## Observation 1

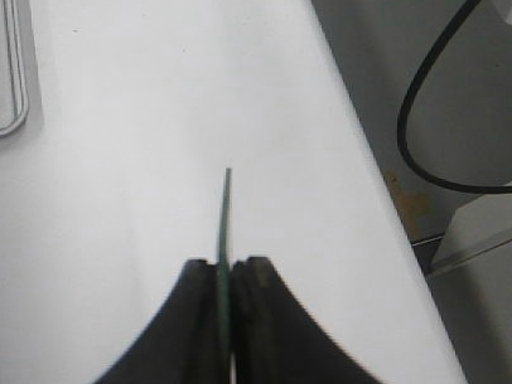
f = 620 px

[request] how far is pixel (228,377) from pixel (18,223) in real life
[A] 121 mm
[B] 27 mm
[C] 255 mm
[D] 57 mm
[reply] [C]
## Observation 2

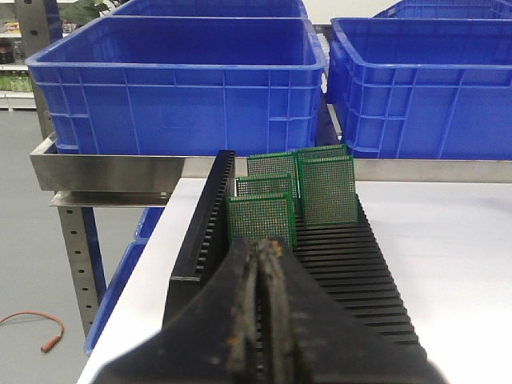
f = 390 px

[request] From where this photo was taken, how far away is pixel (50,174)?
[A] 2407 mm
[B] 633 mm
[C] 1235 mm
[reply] [B]
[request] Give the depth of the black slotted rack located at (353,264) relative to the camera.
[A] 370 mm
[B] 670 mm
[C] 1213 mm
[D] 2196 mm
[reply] [A]
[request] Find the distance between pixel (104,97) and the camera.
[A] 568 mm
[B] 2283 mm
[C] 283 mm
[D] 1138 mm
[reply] [A]
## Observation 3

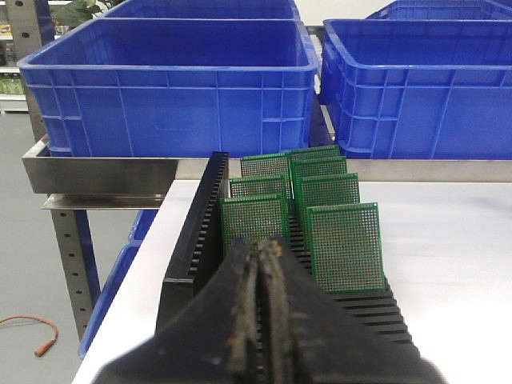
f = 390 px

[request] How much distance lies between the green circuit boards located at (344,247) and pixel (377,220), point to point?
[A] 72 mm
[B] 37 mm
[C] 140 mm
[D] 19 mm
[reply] [B]
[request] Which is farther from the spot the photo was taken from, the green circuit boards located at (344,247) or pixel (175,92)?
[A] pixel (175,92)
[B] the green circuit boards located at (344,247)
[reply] [A]
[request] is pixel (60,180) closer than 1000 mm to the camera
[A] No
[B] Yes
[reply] [B]
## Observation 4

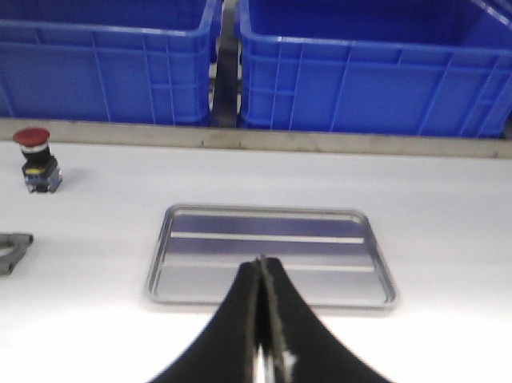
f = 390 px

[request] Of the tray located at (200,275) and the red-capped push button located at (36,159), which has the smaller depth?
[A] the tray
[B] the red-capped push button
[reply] [A]
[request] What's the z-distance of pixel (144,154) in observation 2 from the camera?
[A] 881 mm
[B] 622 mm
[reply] [B]
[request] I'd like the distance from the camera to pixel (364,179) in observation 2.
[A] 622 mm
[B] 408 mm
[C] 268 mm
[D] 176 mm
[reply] [A]
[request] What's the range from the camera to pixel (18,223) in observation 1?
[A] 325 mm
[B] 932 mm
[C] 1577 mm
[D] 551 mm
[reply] [A]
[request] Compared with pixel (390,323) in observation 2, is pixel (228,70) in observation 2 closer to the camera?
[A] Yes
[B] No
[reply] [B]
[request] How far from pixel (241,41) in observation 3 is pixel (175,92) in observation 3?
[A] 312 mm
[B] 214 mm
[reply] [A]
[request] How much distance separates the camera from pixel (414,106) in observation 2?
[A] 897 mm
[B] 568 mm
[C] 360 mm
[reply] [B]
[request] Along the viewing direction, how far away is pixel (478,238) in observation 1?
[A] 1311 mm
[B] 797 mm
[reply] [B]
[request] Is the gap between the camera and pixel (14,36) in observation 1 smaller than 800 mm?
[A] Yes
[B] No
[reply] [A]
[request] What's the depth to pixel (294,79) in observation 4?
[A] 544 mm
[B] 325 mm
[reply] [A]
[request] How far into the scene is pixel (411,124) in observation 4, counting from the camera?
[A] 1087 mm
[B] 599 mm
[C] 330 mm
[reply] [B]
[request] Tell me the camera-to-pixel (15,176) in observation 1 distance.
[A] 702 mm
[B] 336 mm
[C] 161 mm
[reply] [B]
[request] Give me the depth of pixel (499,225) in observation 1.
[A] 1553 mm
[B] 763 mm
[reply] [B]
